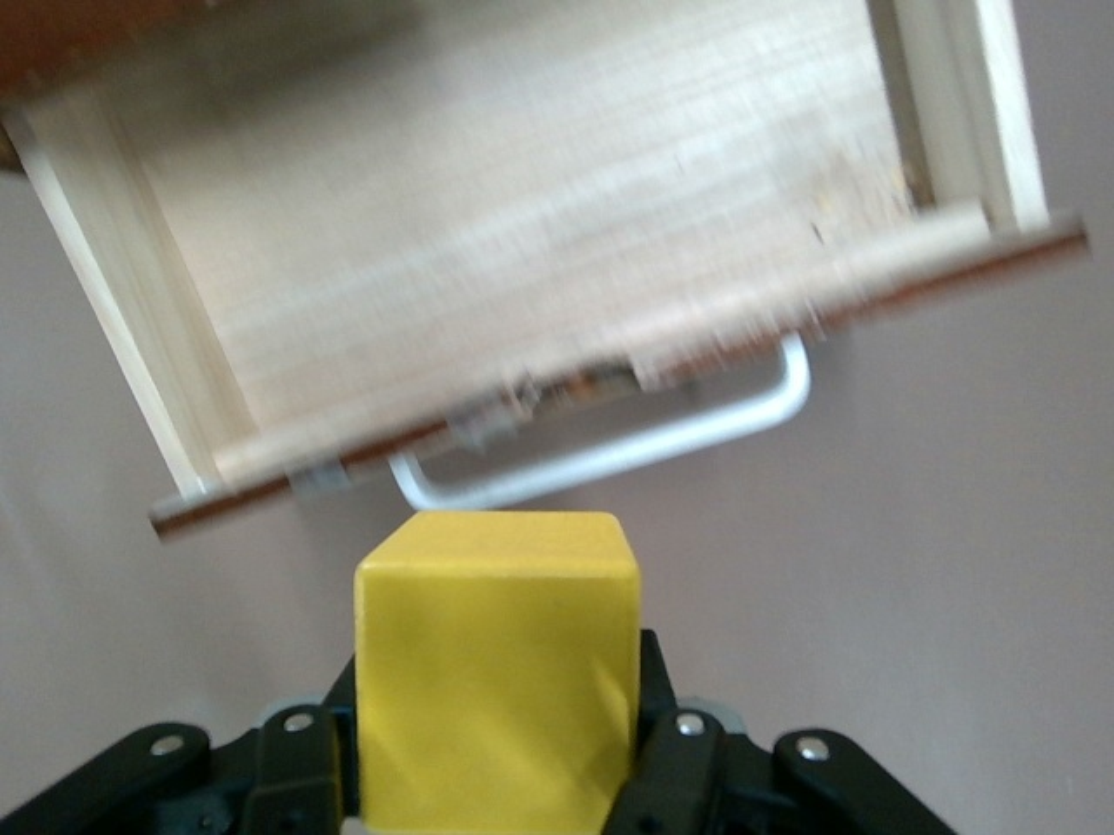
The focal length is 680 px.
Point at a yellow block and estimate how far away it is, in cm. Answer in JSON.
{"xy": [496, 618], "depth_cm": 11.4}
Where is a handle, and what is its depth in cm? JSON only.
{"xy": [756, 413], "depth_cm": 28.3}
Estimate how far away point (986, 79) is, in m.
0.218
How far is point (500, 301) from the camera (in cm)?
28.4
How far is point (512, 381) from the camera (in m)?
0.264
